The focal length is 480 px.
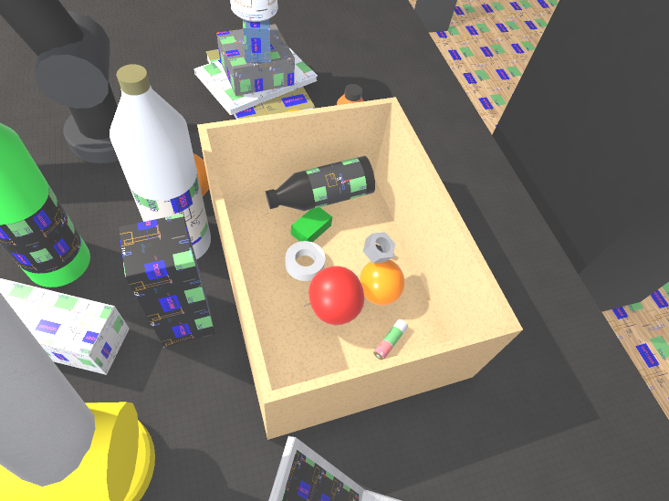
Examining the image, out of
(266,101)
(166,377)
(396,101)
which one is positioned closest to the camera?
(166,377)

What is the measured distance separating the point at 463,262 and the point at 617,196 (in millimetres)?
834

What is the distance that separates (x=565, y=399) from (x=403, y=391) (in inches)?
9.73

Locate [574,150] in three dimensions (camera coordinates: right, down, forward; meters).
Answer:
(0.668, -0.279, 1.341)

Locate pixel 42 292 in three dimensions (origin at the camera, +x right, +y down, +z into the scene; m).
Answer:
(-0.375, 0.054, 0.616)

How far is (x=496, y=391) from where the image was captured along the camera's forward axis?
679 mm

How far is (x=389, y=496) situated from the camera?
0.583m

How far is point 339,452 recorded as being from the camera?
24.20 inches

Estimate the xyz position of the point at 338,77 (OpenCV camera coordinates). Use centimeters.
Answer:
(0.8, -36.6, 102.1)

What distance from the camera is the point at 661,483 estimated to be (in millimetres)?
632

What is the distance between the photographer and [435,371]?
58.7 cm

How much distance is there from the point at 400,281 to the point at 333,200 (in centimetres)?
17.4

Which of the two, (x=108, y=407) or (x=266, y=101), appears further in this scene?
(x=266, y=101)

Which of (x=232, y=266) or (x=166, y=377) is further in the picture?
(x=166, y=377)

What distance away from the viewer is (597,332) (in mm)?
747

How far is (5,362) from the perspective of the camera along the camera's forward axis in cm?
32.1

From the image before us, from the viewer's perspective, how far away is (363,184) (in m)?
0.762

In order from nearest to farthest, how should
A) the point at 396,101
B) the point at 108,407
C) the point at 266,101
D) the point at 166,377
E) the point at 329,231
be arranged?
the point at 108,407
the point at 166,377
the point at 396,101
the point at 329,231
the point at 266,101

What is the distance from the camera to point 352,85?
2.770 ft

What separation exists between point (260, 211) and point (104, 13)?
0.643 meters

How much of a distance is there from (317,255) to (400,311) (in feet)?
0.504

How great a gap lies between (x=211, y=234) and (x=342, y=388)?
37.6 cm
